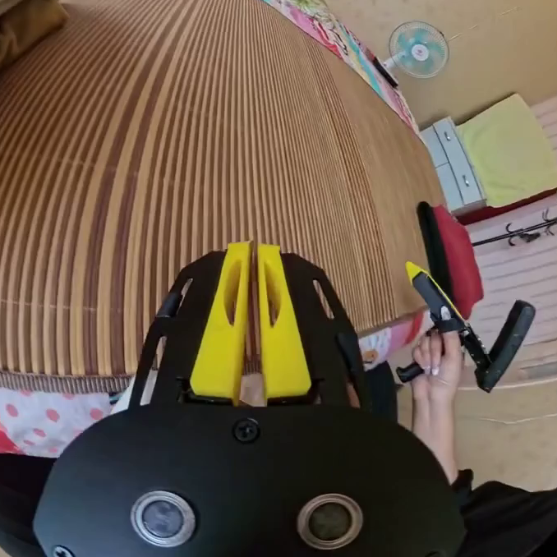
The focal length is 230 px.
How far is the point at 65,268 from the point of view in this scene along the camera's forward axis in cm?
10.8

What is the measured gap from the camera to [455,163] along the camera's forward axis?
1653 mm

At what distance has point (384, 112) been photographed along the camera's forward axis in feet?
2.23

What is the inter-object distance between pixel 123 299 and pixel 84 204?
0.07 meters

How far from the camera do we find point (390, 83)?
3.381ft

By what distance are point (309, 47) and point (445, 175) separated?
204.2 centimetres

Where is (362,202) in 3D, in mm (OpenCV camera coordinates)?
(147, -127, 370)

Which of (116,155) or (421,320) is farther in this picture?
(421,320)

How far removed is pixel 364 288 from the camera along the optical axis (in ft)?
1.06

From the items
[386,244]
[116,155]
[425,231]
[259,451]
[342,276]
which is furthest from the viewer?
[425,231]

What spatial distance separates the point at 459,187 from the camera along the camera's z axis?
65.51 inches

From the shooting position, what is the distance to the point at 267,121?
0.828 feet

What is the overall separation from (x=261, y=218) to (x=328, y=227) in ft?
0.35

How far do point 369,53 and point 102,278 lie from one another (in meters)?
1.87

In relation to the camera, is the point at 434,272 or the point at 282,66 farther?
the point at 434,272

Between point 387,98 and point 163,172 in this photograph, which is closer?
point 163,172

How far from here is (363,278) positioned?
32.6cm

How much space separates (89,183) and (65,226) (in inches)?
1.46

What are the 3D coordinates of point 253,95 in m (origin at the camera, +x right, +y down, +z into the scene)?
(-0.030, -0.243, 0.246)

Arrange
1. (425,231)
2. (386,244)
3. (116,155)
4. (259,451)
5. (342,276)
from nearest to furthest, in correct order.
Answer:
1. (259,451)
2. (116,155)
3. (342,276)
4. (386,244)
5. (425,231)

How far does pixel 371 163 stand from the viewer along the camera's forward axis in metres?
0.44

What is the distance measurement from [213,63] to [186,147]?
0.549ft

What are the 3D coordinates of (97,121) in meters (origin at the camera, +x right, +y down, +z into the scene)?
(-0.149, -0.126, 0.123)
